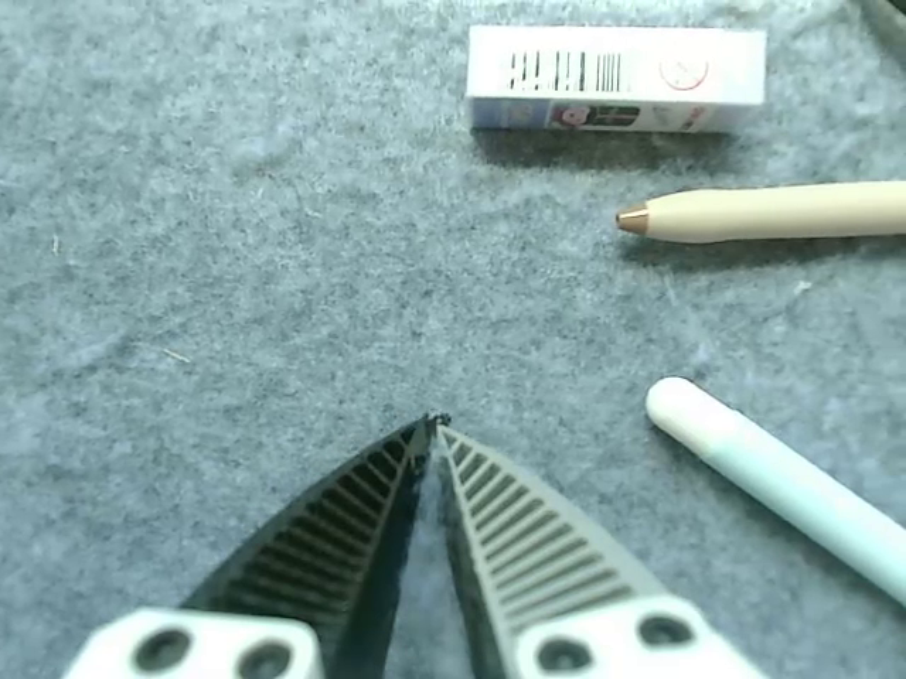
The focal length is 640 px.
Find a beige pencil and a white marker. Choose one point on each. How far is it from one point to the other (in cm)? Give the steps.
Beige pencil: at (772, 212), depth ≈ 13.0 cm
White marker: at (779, 474), depth ≈ 12.4 cm
Gap across the image ≈ 5.2 cm
Depth gap = 13.0 - 12.4 = 0.6 cm
Distance = sqrt(gap across the image^2 + depth gap^2) = sqrt(5.2^2 + 0.6^2) = 5.2 cm
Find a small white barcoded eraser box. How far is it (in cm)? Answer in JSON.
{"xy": [616, 78], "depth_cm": 12.7}
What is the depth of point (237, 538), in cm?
13.9
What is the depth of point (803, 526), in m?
0.127
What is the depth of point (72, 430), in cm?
14.4
